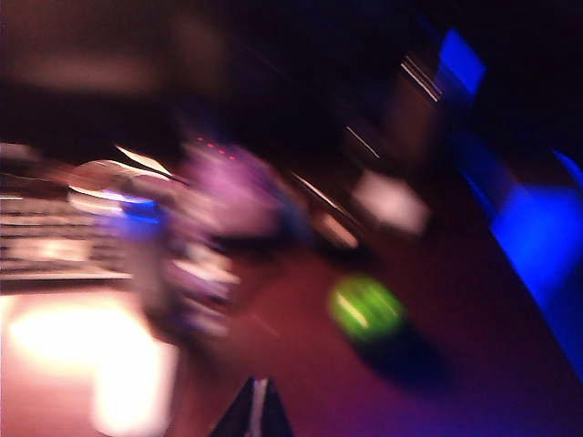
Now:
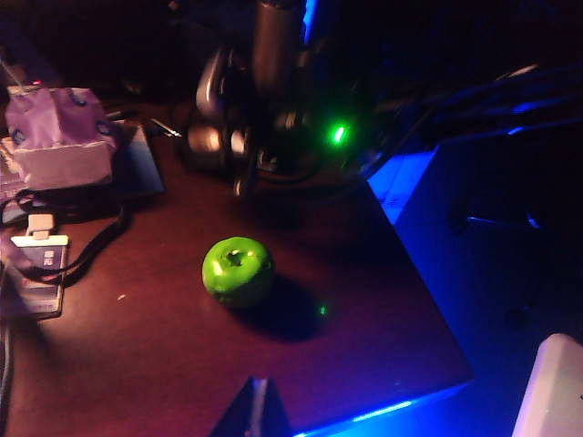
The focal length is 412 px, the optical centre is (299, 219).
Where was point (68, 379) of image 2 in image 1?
[229, 395]
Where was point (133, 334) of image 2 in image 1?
[282, 368]
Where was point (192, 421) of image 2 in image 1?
out of view
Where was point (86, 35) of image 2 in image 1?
[266, 122]
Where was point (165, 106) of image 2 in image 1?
[321, 180]
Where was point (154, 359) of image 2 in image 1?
[298, 394]
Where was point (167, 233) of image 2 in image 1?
[315, 285]
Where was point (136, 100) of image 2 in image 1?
[298, 174]
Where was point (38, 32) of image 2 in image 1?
[231, 118]
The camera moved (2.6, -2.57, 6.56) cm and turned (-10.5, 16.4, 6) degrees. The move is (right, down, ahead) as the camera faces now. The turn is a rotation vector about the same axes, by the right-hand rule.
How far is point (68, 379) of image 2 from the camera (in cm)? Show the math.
Same point in image 1: (229, 395)
Lens distortion: small
With the camera's turn undone = (229, 395) rotated by (10.5, -16.4, -6) degrees = (123, 335)
Disparity in x = 123 - 68 = 55 px
Pixels from centre = 123 - 299 = -176 px
Depth = (focal length × move right - pixels from centre × move ahead) / disparity = (412 × 2.6 - (-176) × 6.56) / 55 = (1071.2 - (-1154.56)) / 55 = 2225.76 / 55 = 40.5 cm
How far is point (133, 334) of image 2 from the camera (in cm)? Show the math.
Same point in image 1: (282, 368)
Lens distortion: small
With the camera's turn undone = (282, 368) rotated by (10.5, -16.4, -6) degrees = (175, 299)
Disparity in x = 175 - 133 = 42 px
Pixels from centre = 175 - 299 = -124 px
Depth = (focal length × move right - pixels from centre × move ahead) / disparity = (412 × 2.6 - (-124) × 6.56) / 42 = (1071.2 - (-813.44)) / 42 = 1884.64 / 42 = 44.9 cm
